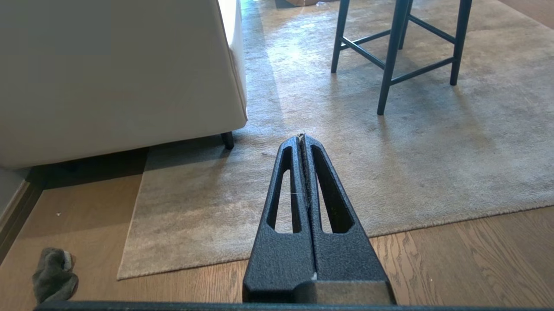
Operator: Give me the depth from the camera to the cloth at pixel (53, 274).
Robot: 77.7 centimetres, roughly.
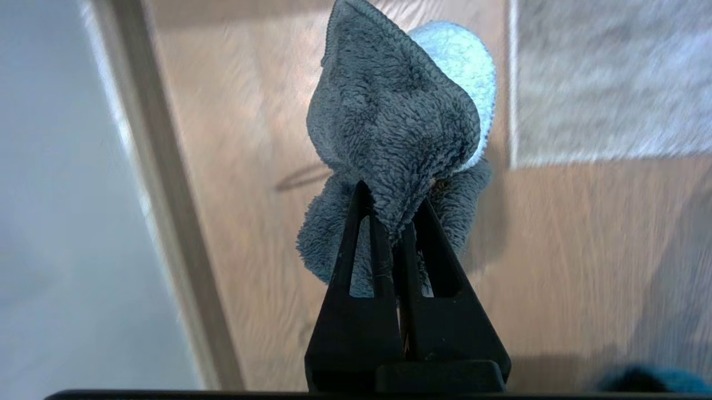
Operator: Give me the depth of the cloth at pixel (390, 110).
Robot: 10.9 centimetres, roughly.
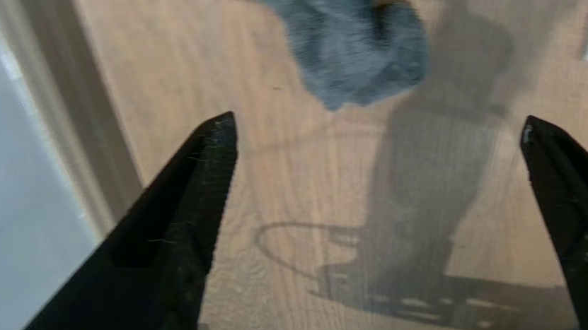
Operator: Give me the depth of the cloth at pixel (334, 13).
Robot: 26.8 centimetres, roughly.
